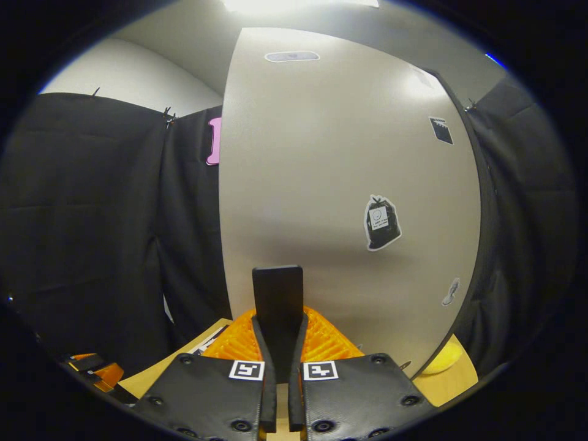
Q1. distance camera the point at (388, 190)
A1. 13.1 centimeters

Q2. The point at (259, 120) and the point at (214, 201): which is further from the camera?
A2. the point at (214, 201)

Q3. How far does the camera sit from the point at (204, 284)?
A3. 88.7 centimeters

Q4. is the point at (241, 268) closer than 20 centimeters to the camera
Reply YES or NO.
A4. YES

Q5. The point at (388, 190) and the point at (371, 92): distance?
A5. 10.2 centimeters

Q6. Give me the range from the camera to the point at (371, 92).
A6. 12.4 centimeters

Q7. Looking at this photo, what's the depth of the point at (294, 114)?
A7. 13.1 centimeters

